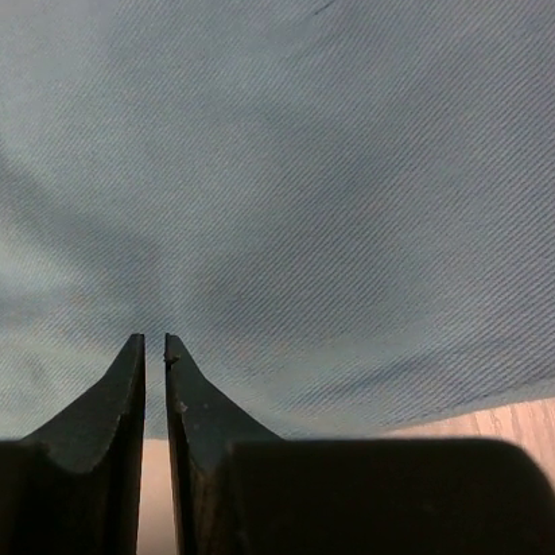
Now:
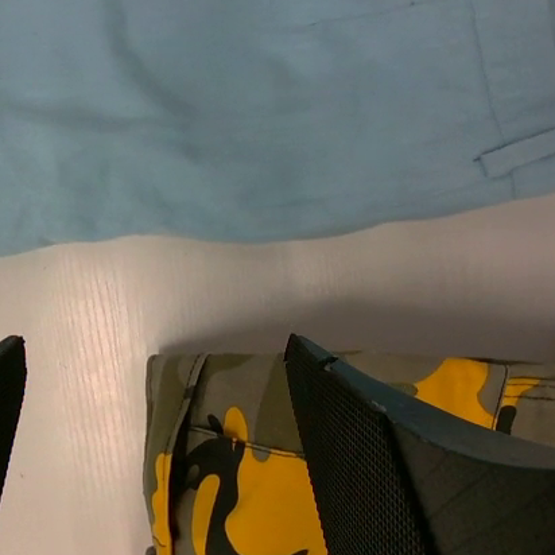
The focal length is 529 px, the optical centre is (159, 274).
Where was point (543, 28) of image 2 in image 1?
[453, 78]
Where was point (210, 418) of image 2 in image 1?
out of view
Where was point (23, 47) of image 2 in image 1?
out of view
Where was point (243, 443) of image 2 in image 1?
out of view
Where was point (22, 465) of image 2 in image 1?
out of view
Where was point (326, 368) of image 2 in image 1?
on the gripper
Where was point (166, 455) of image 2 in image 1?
out of view
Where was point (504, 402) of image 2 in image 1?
out of view
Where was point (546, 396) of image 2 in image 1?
out of view
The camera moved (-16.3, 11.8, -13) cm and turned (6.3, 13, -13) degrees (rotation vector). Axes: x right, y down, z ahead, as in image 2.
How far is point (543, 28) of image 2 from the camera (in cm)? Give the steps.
Match in image 1: (453, 78)
Lens distortion: too large to triangulate
Estimated depth ≈ 29.5 cm
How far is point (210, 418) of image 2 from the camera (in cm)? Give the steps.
Match in image 1: out of view, so can't triangulate
Estimated depth ≈ 28.7 cm
